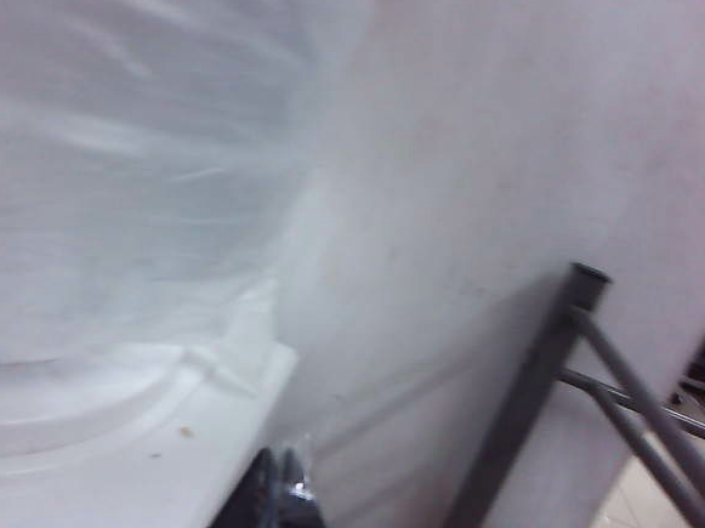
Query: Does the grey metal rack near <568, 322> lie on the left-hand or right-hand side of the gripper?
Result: Right
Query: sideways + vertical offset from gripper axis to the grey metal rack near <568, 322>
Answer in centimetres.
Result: Right by 16.0 centimetres and down by 15.0 centimetres
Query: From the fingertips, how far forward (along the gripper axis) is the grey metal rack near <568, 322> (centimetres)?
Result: 21.2 centimetres
